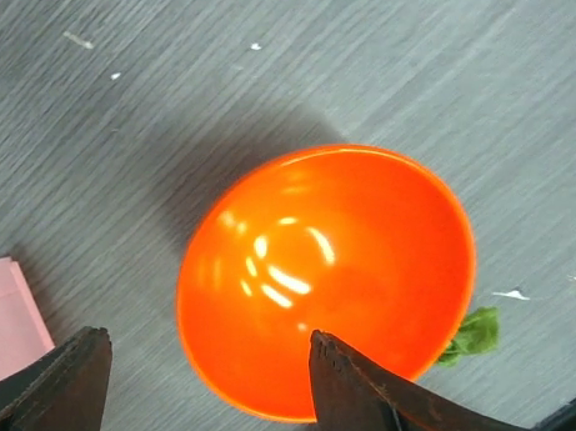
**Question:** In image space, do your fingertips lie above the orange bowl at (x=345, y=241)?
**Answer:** no

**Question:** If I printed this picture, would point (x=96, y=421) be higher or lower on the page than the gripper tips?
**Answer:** lower

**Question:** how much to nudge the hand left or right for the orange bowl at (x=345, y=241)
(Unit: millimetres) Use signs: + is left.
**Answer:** -55

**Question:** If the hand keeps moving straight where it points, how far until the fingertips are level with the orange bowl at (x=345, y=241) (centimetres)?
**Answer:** 5.7

